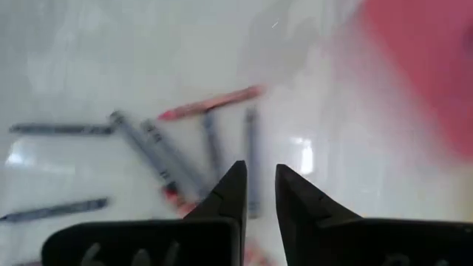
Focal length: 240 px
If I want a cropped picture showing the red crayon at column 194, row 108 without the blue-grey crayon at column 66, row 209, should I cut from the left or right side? left
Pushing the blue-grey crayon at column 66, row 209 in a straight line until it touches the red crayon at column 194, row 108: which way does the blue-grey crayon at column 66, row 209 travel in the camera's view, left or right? right
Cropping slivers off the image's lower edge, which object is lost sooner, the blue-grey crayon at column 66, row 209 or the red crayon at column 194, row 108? the blue-grey crayon
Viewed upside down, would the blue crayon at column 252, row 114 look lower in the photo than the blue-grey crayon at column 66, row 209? yes
